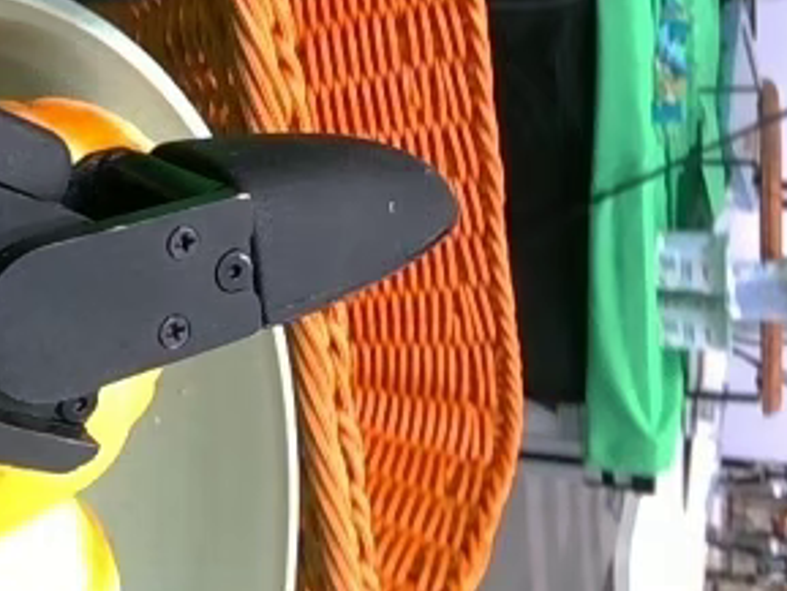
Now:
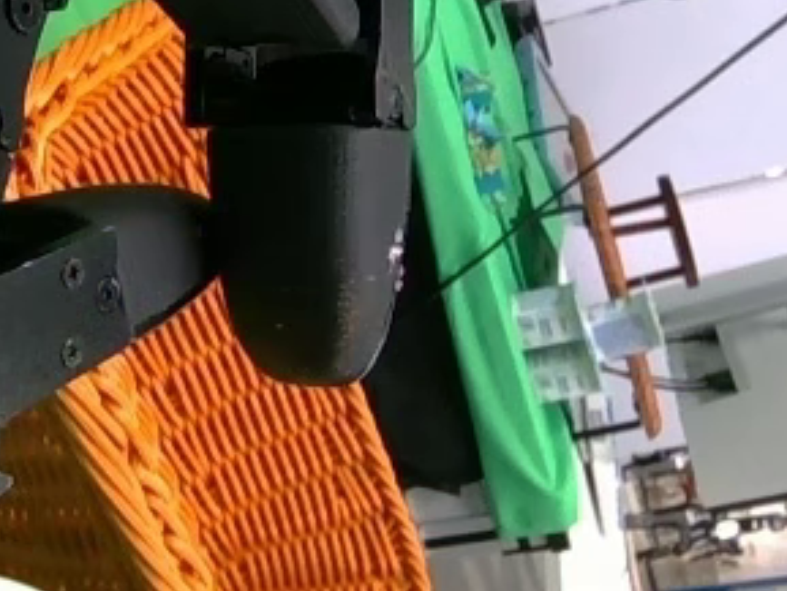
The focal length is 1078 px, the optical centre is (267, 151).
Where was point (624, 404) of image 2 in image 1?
[746, 380]
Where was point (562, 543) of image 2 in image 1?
[646, 486]
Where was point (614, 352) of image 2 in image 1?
[751, 313]
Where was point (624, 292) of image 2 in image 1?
[779, 259]
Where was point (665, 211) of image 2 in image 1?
out of view
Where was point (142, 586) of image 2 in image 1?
hidden
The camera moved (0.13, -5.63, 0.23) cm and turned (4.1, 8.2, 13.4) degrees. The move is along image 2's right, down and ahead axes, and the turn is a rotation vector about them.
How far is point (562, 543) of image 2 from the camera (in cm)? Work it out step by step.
Same point in image 1: (646, 486)
Lens distortion: small
With the camera's turn undone = (646, 486) rotated by (-4.1, -8.2, -13.4) degrees = (561, 477)
Shift in y = 477 - 543 = -66 px
Pixels from centre = 477 - 151 = 326 px
Depth = (focal length * move down - pixels from centre * move ahead) / shift = (1078 * (-5.63) - 326 * 0.23) / (-66) = (-6069.14 - 74.98) / (-66) = -6144.12 / (-66) = 93.1 cm
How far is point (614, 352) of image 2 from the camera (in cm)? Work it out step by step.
Same point in image 1: (751, 313)
Lens distortion: small
With the camera's turn undone = (751, 313) rotated by (-4.1, -8.2, -13.4) degrees = (612, 287)
Shift in y = 287 - 352 = -65 px
Pixels from centre = 287 - 151 = 136 px
Depth = (focal length * move down - pixels from centre * move ahead) / shift = (1078 * (-5.63) - 136 * 0.23) / (-65) = (-6069.14 - 31.28) / (-65) = -6100.42 / (-65) = 93.9 cm
